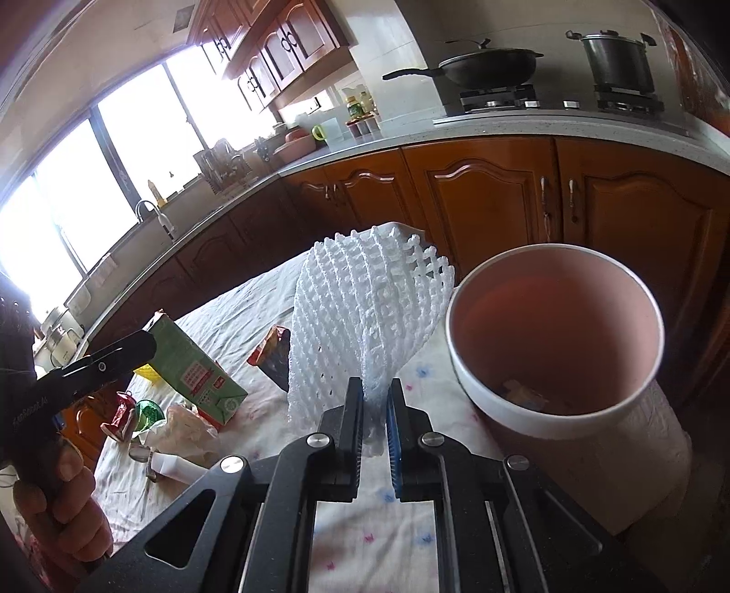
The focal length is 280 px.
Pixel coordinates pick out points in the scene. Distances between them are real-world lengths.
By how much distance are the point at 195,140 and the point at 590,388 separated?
2344mm

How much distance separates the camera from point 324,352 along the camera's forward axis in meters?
0.132

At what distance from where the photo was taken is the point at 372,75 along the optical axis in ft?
2.768

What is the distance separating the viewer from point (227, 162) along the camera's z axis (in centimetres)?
138.8

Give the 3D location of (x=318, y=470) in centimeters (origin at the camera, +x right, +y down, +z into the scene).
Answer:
(-1.5, 4.4, 6.9)

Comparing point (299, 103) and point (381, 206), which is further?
point (299, 103)

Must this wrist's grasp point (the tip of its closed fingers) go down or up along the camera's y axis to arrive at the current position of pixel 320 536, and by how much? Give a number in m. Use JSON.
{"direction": "down", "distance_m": 0.117}

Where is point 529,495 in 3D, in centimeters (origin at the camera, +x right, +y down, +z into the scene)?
(3.8, 4.4, 4.9)

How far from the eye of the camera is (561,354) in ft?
0.949

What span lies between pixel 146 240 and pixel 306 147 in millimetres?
1218

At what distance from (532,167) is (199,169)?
1746 millimetres

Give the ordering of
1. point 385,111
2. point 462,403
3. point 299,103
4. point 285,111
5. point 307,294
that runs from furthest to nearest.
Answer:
point 285,111 → point 299,103 → point 385,111 → point 462,403 → point 307,294

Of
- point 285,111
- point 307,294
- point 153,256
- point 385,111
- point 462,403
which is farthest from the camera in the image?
point 285,111

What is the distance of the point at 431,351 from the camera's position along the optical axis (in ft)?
0.777

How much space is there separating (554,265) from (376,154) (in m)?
0.733

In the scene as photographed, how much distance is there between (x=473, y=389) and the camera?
0.591 feet

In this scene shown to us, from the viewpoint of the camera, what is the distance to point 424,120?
828 millimetres

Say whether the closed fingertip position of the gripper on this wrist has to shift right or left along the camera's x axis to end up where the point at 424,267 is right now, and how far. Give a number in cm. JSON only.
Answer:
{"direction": "right", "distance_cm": 2.3}

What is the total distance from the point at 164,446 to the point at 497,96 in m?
1.029

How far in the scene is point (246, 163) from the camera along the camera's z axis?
58.09 inches

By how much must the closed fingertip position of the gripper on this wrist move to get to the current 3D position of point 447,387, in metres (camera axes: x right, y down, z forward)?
(0.058, 0.021, 0.076)

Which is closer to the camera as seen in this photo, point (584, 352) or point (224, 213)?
point (584, 352)

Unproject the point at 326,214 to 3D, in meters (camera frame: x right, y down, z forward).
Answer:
(-0.213, -0.472, 1.280)

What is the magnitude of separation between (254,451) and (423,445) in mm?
214

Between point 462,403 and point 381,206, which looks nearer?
point 462,403

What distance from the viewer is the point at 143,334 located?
0.383 feet

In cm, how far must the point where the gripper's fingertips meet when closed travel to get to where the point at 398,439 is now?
5.2
